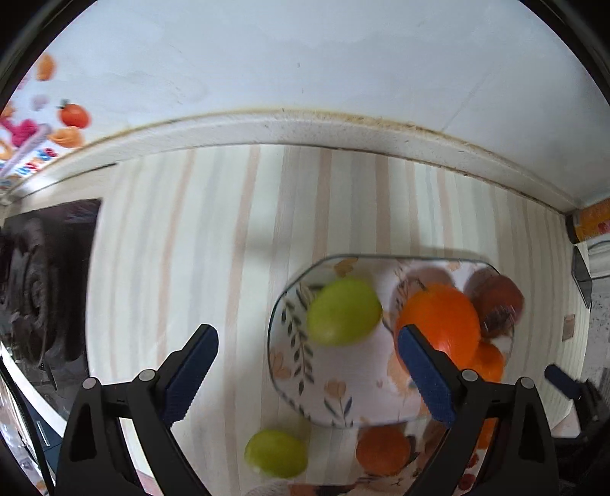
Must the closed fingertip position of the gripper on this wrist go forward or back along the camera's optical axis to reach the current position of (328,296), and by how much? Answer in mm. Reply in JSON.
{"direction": "forward", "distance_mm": 38}

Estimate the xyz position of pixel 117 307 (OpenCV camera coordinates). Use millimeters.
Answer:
(-229, 59, 211)

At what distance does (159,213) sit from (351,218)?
0.216 meters

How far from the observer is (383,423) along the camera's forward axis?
18.3cm

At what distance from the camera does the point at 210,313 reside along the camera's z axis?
214 millimetres

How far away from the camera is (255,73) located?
0.151 metres

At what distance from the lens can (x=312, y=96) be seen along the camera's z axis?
0.181 metres

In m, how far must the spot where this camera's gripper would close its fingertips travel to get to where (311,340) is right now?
0.083

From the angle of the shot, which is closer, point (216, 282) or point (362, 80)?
point (362, 80)

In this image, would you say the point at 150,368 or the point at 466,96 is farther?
the point at 150,368

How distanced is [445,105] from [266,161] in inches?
7.81

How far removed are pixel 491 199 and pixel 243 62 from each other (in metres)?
0.334

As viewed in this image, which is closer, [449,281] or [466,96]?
[466,96]

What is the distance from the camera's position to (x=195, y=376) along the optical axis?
82mm

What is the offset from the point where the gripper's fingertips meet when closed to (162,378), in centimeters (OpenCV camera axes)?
(-5.2, 0.9, -6.5)

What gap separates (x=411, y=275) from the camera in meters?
0.206

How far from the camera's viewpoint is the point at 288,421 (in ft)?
0.653

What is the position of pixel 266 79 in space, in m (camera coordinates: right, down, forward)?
(-0.035, -0.158, 0.160)

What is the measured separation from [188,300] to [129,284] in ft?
0.290

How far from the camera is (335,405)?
7.41 inches

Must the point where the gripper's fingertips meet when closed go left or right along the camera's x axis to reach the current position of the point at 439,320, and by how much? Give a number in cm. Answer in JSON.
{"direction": "right", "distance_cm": 9.6}

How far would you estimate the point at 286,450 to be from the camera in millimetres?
156

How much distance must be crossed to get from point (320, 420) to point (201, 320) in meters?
0.149

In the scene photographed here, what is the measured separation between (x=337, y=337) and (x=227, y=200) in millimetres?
173

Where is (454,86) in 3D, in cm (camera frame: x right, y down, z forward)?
(13.0, -15.2, 13.2)
